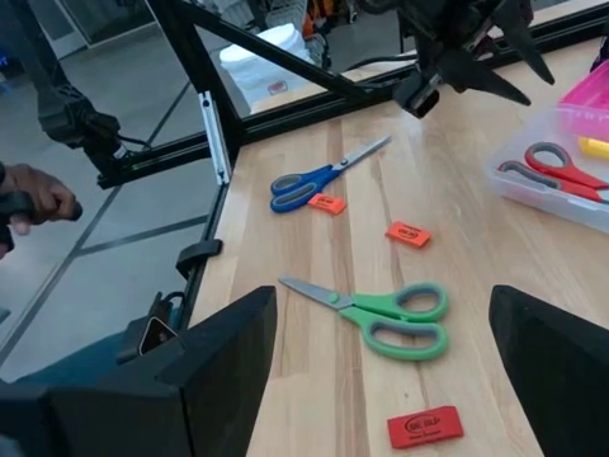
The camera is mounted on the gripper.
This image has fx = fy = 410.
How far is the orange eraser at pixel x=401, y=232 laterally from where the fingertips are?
Right: 4.9 cm.
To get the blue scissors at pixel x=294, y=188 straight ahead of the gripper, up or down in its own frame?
Down.
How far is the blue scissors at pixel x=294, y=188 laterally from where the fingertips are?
Left: 7.5 cm.
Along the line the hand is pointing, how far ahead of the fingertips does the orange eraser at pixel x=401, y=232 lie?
30.4 cm.
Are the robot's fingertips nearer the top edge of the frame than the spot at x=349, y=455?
Yes.
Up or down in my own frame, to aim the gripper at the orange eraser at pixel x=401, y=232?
Down.
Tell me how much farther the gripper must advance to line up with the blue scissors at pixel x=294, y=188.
43.2 cm.
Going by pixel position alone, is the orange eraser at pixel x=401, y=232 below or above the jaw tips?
Above.
